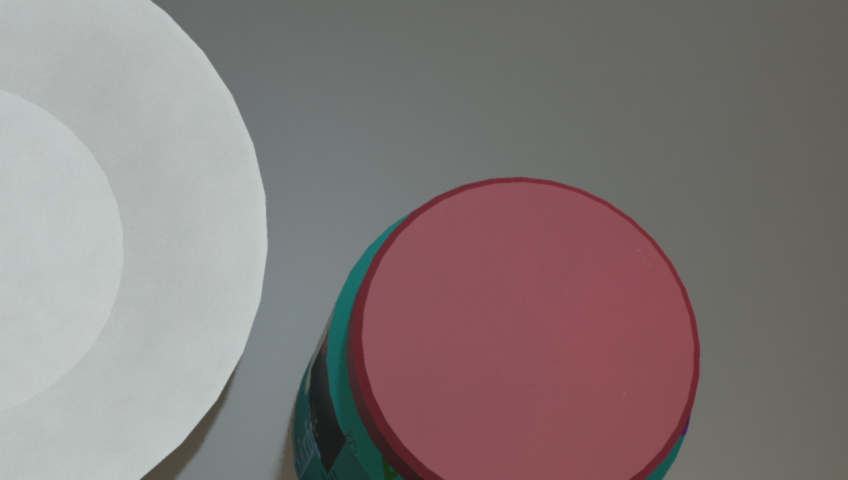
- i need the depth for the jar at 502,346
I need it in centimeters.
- 58.1cm
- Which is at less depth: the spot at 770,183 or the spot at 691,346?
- the spot at 691,346
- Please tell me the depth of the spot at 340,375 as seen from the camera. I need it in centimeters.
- 59.1cm
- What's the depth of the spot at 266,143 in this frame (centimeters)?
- 69.3cm
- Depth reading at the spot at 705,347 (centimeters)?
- 69.5cm
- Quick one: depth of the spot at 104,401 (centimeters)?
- 65.2cm
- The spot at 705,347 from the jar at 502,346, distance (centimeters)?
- 12.9cm
